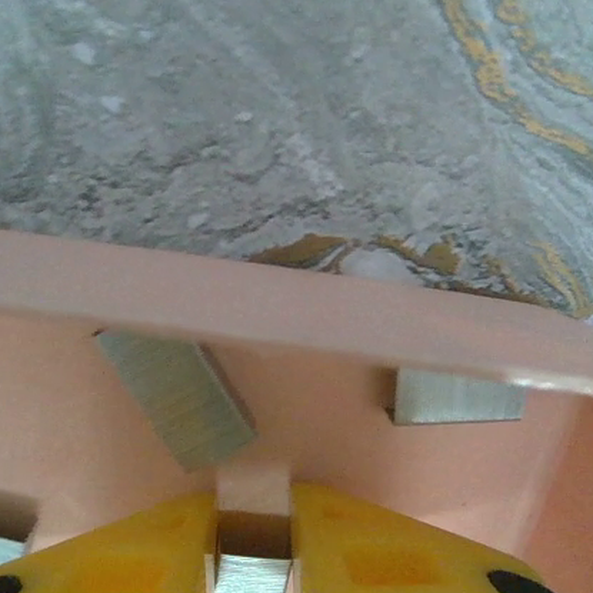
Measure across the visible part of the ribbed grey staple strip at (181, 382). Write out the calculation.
Actual span ≈ 1.3 cm
Edges: (142, 409), (214, 361)
Span in the image = √((214 - 142)² + (409 - 361)²) = 87 px
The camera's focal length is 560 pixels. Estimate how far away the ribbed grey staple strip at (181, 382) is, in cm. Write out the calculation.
Depth = focal length · actual span / span in the image = 560 · 1.3 / 87 = 8.4 cm
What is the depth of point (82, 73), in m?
0.07
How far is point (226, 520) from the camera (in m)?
0.09
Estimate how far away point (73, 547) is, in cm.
7.1
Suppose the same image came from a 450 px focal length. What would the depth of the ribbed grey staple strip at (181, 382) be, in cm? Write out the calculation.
Depth = focal length · actual span / span in the image = 450 · 1.3 / 87 = 6.7 cm
